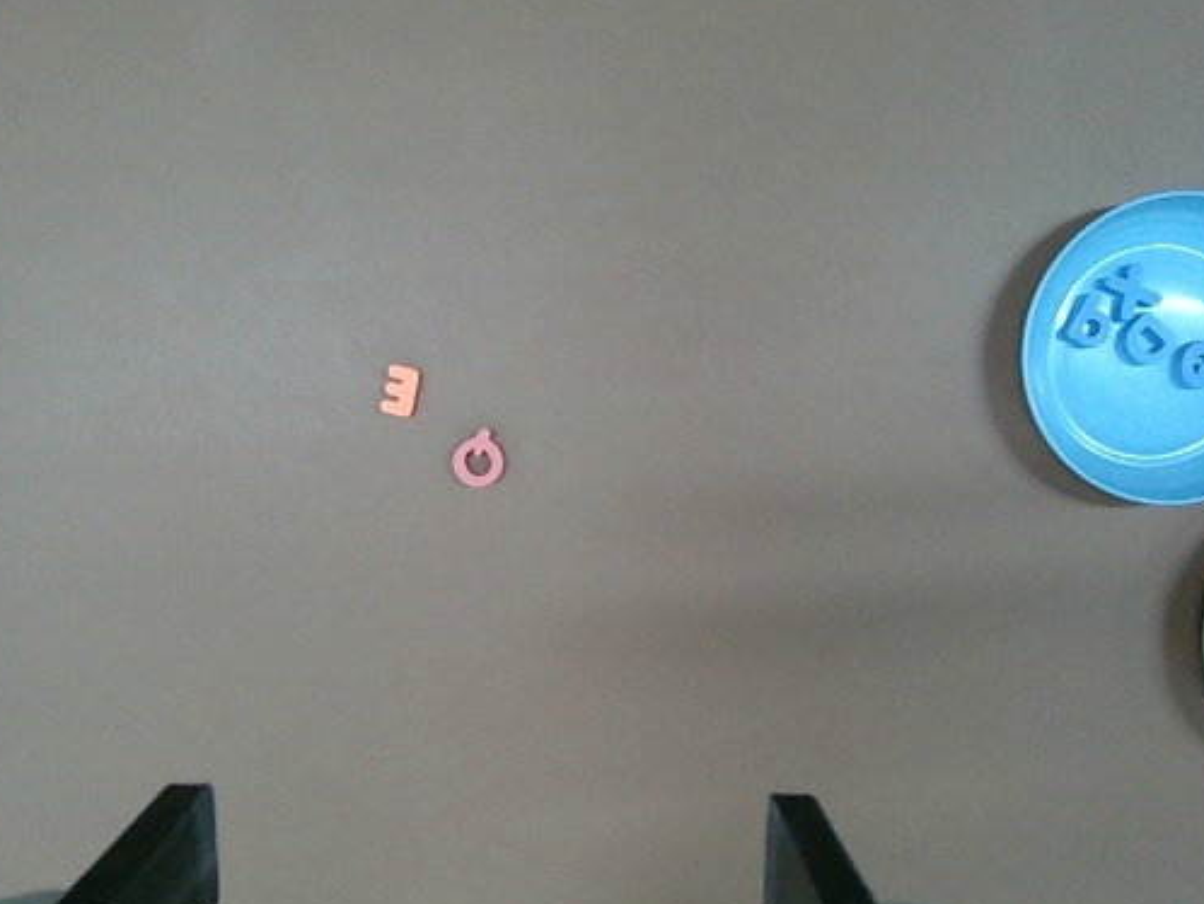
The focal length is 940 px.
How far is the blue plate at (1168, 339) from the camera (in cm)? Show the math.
Actual size ≈ 19.7 cm
Edge pixels: (1170, 194), (1170, 503)
Apparent size = 503 − 194 = 309 px
Depth = focal length × actual size ÷ apparent size = 940 × 19.7 ÷ 309 = 59.9 cm
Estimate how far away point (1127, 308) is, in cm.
60.5
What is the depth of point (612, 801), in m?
0.646
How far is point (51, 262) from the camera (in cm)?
61.5
